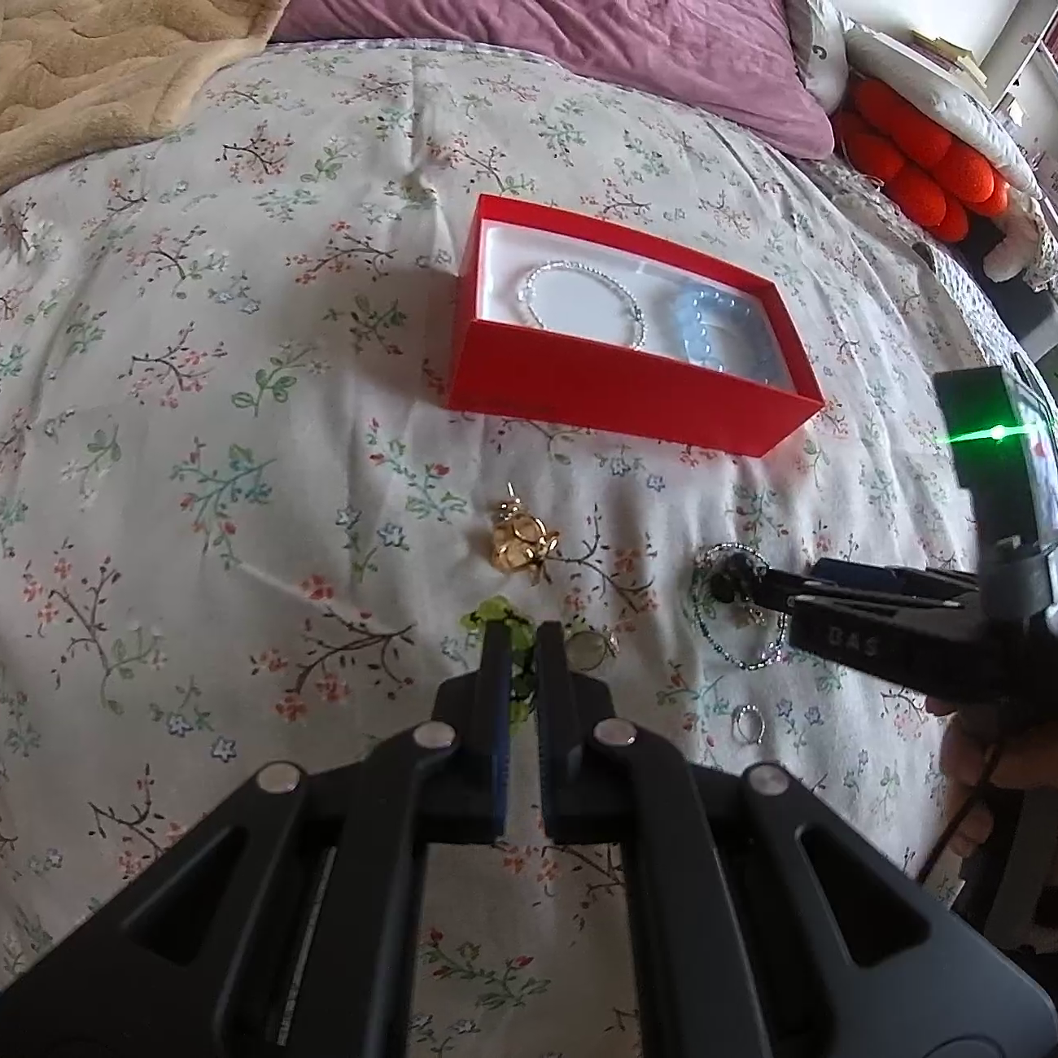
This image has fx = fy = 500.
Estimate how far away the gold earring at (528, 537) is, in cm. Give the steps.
True span: about 2.8 cm
Edge pixels: (493, 521), (555, 550)
Apparent span = sqrt((555 - 493)^2 + (550 - 521)^2) = 68 px
Distance = focal length * true span / apparent span = 500 * 2.8 / 68 = 20.6 cm
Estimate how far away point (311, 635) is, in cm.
16.1
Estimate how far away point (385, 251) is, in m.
0.24
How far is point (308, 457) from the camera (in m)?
0.18
